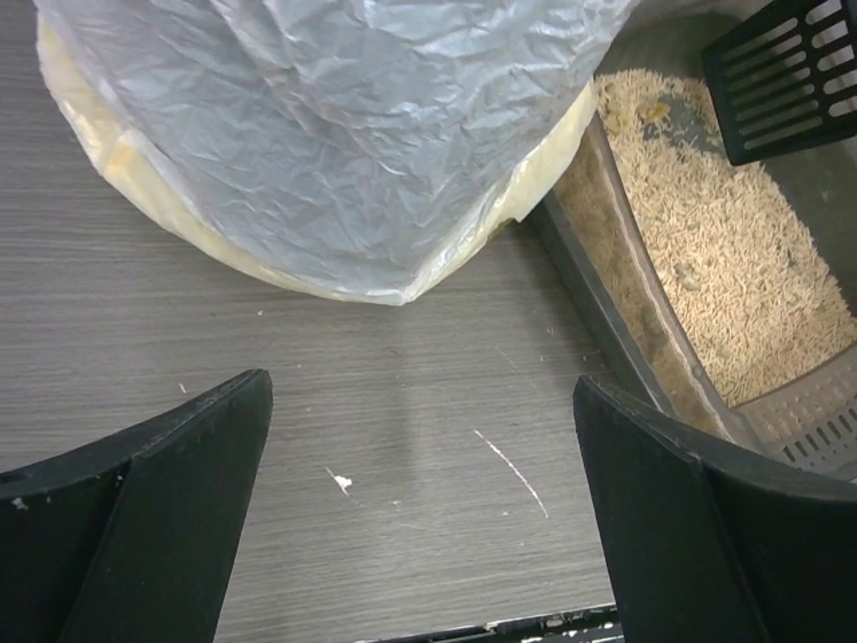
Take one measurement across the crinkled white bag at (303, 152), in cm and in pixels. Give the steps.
Real size ≈ 26.5 cm
Opposite edges: (87, 152), (573, 152)
Apparent size = 573 − 87 = 486 px
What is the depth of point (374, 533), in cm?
33.8
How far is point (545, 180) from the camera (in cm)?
29.2
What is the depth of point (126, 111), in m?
0.23
